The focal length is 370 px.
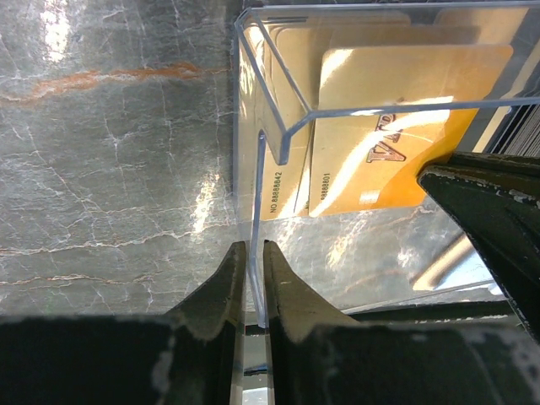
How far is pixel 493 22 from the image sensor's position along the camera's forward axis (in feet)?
0.449

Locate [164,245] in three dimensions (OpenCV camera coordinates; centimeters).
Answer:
(-5.4, 2.2, 18.5)

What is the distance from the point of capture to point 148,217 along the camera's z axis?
16.8cm

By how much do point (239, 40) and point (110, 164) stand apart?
0.069 meters

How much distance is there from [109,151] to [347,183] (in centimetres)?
9.5

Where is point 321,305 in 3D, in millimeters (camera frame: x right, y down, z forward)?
(12, 24, 85)

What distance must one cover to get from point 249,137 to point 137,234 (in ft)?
0.246

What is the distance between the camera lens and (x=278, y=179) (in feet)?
0.474

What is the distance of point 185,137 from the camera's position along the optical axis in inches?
5.62

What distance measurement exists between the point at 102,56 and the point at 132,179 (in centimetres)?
5.2

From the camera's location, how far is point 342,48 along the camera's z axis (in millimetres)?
120

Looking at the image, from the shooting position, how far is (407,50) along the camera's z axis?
128 mm

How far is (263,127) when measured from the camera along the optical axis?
13.3 cm

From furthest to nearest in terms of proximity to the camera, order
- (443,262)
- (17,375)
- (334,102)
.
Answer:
(443,262) → (334,102) → (17,375)

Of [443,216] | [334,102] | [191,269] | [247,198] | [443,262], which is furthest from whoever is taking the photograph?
[443,262]

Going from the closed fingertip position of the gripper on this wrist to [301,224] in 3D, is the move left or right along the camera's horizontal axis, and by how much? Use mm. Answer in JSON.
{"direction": "right", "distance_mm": 23}

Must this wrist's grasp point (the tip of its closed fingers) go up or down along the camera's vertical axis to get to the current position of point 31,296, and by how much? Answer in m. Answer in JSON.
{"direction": "down", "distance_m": 0.031}

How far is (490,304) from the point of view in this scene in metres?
0.374

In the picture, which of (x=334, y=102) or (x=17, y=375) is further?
(x=334, y=102)

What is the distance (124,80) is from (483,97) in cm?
14.4

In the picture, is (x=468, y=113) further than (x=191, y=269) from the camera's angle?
No

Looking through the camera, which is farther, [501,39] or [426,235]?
[426,235]

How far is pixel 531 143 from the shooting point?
0.645ft

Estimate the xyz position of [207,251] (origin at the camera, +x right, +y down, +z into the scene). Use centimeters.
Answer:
(-3.4, 2.7, 19.8)

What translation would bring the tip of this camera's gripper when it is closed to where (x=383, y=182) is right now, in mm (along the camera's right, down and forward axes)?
(54, -27, 7)

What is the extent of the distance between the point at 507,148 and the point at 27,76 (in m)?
0.217

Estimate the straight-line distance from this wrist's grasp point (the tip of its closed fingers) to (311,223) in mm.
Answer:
61
